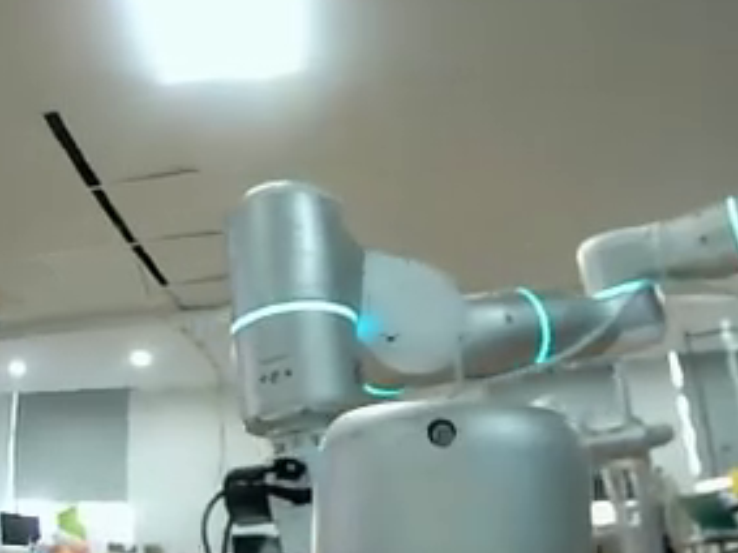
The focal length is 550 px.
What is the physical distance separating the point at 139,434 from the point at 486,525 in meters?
5.18

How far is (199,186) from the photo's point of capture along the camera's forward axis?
109.86 inches

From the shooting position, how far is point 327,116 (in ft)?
7.97

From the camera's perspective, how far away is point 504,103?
2.38 meters

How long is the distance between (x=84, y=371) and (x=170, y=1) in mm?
4083

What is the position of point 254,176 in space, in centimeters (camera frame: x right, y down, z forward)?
(-59.5, -52.0, 277.4)

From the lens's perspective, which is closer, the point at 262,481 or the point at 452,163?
the point at 262,481

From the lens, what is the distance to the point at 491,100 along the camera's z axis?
92.93 inches

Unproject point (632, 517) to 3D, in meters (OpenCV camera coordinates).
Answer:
(1.050, 0.967, 1.894)

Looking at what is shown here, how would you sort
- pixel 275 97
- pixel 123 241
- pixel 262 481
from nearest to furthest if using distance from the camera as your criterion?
pixel 262 481
pixel 275 97
pixel 123 241

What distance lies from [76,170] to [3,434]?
368.7 cm

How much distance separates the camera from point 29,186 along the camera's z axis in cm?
254.5

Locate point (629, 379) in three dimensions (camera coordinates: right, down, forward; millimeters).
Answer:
(2221, 854, 4292)

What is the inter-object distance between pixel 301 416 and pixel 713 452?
464.3 centimetres

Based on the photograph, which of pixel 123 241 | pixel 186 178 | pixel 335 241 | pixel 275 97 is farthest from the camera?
pixel 123 241

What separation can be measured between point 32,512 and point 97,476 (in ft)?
2.80

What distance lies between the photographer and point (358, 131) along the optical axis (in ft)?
8.31

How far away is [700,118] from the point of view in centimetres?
235.4

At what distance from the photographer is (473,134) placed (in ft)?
8.45

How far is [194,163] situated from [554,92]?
1.73 metres

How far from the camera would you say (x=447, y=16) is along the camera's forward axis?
1.94m

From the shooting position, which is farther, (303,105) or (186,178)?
(186,178)

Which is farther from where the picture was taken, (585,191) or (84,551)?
(585,191)
